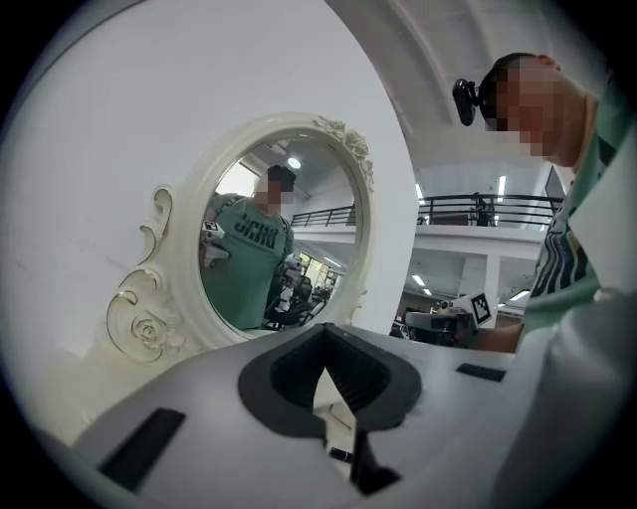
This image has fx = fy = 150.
The front-to-back separation from the spot at pixel <333, 117> back to the spot at pixel <383, 125> is 23.4 cm.
The distance from the camera to the spot at pixel <240, 339> comes out to 26.7 cm.
The spot at pixel <210, 200> sits 21.5 cm from the camera.
Of the spot at pixel <247, 149> and the spot at pixel <191, 220>, the shallower in depth is the spot at pixel <191, 220>.
